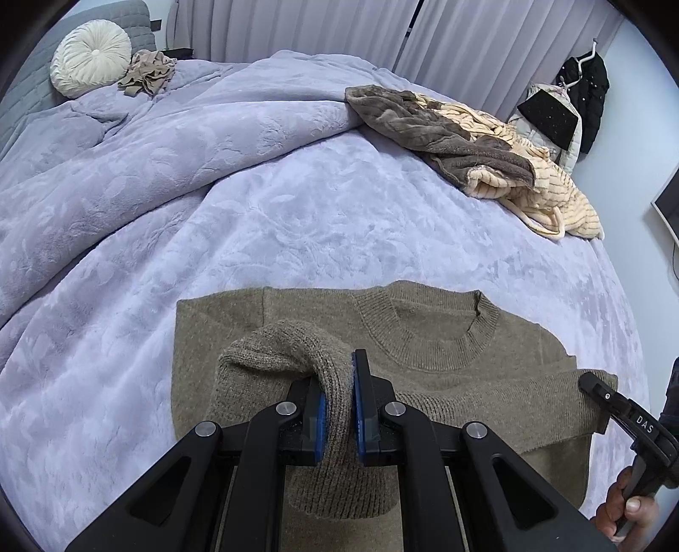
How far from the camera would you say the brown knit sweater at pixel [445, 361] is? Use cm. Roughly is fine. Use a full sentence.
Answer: The brown knit sweater at pixel [445, 361] sits 23 cm from the camera.
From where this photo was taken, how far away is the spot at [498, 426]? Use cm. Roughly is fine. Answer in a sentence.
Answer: The camera's distance to the spot at [498, 426] comes out to 15 cm.
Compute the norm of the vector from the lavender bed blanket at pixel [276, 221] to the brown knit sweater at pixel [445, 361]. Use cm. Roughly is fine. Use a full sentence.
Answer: As the crow flies, the lavender bed blanket at pixel [276, 221] to the brown knit sweater at pixel [445, 361] is 22 cm.
